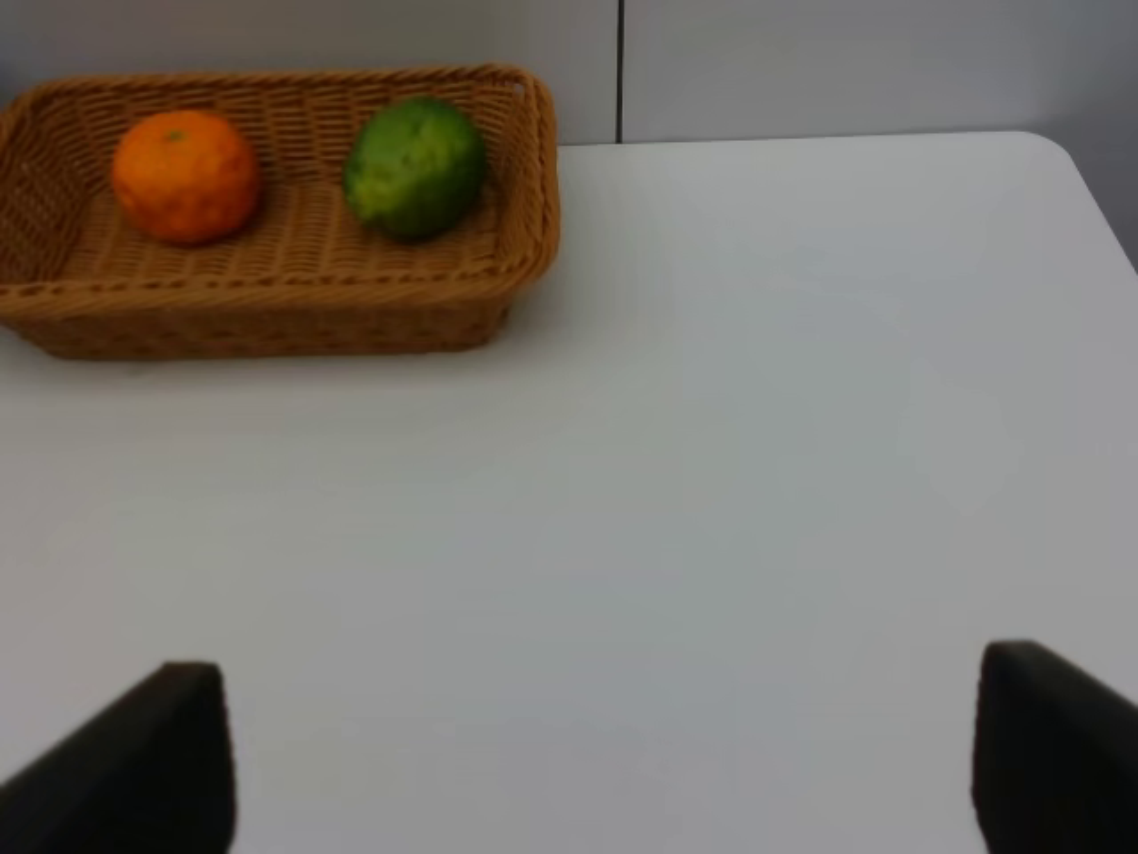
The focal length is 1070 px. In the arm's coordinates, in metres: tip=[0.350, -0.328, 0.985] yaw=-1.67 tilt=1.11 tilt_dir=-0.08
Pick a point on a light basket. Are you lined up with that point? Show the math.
Light basket: pixel (269, 321)
Where the gripper would land if lowered straight down: below the image
Gap right in the image ≈ -0.155 m
Gap up in the image ≈ 0.323 m
Image right, in the arm's axes = (cos(yaw), sin(yaw)) = (cos(-1.67), sin(-1.67)) = (-0.099, -0.995)
Image up, in the arm's axes = (-sin(yaw), cos(yaw)) = (0.995, -0.099)
Move = gap right * image right + gap up * image up = -0.155 * (-0.099, -0.995) + 0.323 * (0.995, -0.099) = (0.337, 0.122) m
New position = tip + move = (0.350, -0.328) + (0.337, 0.122) = (0.687, -0.206) m
Length of the move = sqrt(0.337^2 + 0.122^2) = 0.358 m
Lined up (within 0.02 m)? 0.358 >= 0.02, so no
